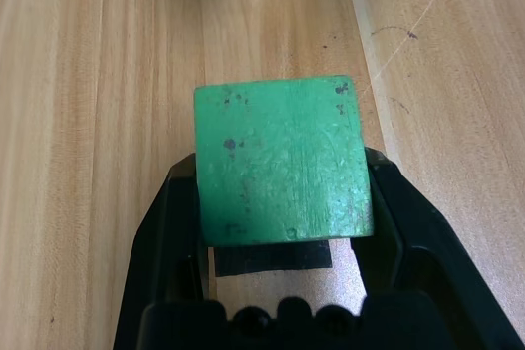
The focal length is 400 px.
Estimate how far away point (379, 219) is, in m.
0.093
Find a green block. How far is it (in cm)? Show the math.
Pixel: (281, 161)
Edges: (197, 167), (364, 154)
Size in pixels = sqrt((364 - 197)^2 + (167 - 154)^2) = 168 px
Actual size ≈ 4.3 cm
Distance = focal length * actual size / size in pixels = 400 * 4.3 / 168 = 10.2 cm
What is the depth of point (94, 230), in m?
0.181
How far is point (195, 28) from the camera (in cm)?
21.0
